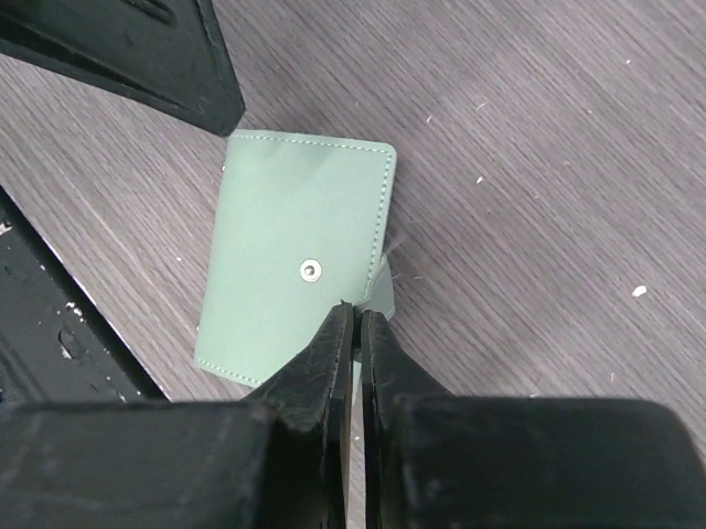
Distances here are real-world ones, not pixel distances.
Prompt: Compute the norm of the vector from the spot at pixel 399,308 to the spot at pixel 590,36. Spell it out.
Response: Fourteen centimetres

Prompt: Compute the norm of the vector from the spot at pixel 81,95 to the spot at pixel 162,53. Spell it out.
Response: Fourteen centimetres

Prompt: Compute the norm of the vector from the spot at pixel 114,73 to the spot at pixel 687,85. Spell it out.
Response: Twenty-one centimetres

Prompt: Is the spot at pixel 632,283 in front of the spot at pixel 81,95, as seen from the camera?
Response: Yes

Prompt: For the spot at pixel 162,53 and the spot at pixel 399,308, whose distance to the camera is larger?
Response: The spot at pixel 399,308

Prompt: From the camera, how far is the spot at pixel 590,36? Spell it out.
Response: Twenty centimetres

